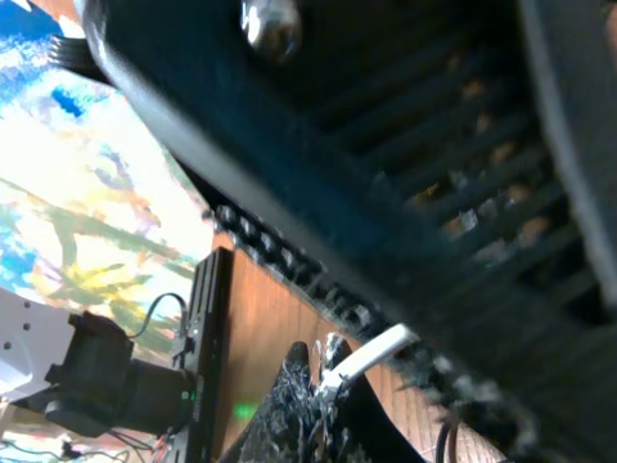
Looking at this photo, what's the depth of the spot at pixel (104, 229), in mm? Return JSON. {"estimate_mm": 1085}
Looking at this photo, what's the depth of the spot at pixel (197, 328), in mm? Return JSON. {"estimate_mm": 475}
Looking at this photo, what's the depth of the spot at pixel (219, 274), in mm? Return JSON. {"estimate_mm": 532}
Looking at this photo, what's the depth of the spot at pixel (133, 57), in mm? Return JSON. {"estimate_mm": 47}
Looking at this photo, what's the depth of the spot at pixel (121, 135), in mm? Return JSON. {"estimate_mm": 871}
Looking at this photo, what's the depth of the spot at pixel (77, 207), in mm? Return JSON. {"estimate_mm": 1025}
